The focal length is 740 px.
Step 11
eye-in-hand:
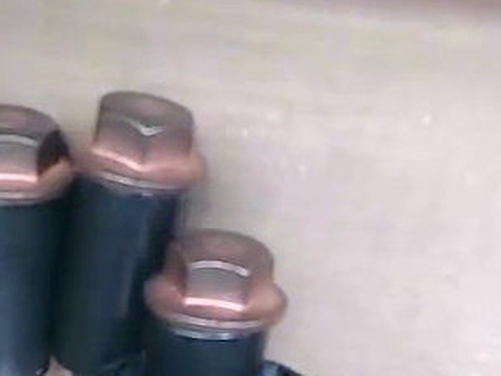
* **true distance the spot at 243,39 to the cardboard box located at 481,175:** 45 mm
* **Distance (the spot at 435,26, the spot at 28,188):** 66 mm
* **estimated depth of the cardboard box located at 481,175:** 125 mm
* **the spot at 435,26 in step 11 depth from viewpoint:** 117 mm
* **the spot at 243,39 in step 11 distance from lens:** 118 mm
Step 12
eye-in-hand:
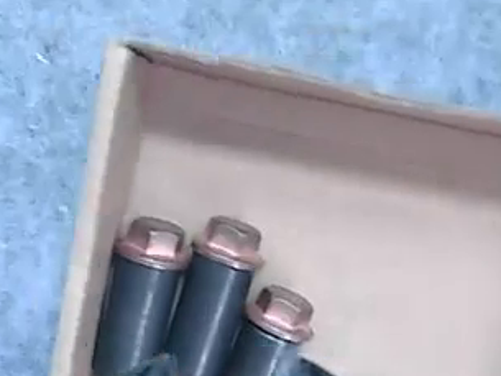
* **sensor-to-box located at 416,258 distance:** 217 mm
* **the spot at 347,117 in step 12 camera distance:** 210 mm
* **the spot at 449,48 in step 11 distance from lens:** 118 mm
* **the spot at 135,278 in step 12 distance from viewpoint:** 195 mm
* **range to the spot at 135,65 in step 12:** 171 mm
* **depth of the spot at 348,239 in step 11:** 129 mm
